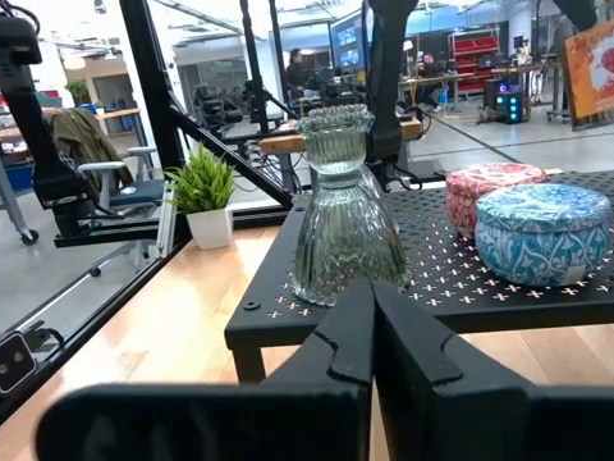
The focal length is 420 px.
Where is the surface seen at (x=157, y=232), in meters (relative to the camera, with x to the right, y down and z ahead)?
(-0.261, 0.003, 0.750)

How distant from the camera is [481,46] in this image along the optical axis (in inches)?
141.84

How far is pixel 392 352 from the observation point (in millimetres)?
80

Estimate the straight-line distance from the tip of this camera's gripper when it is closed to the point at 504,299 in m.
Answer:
0.11

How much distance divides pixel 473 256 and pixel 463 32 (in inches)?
157.55

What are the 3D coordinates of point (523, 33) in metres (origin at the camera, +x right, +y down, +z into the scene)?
(1.907, -1.727, 3.508)

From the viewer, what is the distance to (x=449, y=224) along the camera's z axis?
28.4 cm

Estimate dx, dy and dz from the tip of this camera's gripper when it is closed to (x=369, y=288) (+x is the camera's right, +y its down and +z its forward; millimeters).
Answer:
(-3, -5, -11)

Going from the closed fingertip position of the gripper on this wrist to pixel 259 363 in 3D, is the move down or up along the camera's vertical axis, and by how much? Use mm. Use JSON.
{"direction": "down", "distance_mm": 47}

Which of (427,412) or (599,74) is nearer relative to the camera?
(427,412)

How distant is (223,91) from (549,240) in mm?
3681

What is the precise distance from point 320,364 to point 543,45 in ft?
14.25

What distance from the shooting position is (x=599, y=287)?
184 mm

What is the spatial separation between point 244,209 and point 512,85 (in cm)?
369.2

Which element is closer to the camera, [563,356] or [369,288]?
[369,288]

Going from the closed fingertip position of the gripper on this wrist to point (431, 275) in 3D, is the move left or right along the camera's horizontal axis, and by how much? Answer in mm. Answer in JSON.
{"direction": "right", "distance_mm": 50}

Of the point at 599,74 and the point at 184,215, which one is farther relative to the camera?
the point at 184,215

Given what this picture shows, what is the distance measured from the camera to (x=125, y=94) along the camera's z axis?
156.13 inches

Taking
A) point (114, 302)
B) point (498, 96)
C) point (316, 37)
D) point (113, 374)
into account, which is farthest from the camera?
point (498, 96)

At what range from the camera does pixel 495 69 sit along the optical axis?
3.64 m

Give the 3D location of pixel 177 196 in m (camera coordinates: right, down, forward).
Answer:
(-0.204, -0.053, 0.671)

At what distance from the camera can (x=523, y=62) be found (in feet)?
11.71

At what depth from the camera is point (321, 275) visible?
0.21 m

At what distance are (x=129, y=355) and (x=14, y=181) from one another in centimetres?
402.2

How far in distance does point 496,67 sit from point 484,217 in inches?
160.32

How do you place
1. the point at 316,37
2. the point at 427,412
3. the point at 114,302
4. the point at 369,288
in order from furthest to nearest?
the point at 316,37 > the point at 114,302 > the point at 369,288 > the point at 427,412

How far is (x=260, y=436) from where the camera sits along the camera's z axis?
0.114 ft
